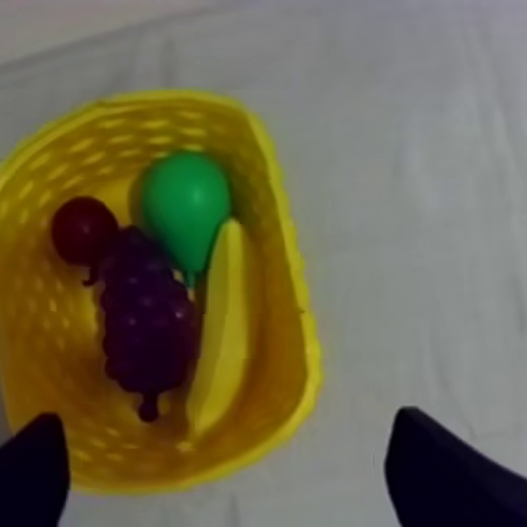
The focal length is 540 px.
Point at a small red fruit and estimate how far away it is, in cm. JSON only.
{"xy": [84, 226], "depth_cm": 37.3}
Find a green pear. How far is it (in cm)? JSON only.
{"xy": [185, 203], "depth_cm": 34.9}
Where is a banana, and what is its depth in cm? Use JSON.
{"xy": [223, 330], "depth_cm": 33.1}
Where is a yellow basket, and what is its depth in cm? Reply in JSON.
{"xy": [27, 210], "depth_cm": 35.0}
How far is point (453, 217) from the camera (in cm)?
39.0
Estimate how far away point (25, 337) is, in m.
0.336
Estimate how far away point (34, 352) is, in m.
0.340
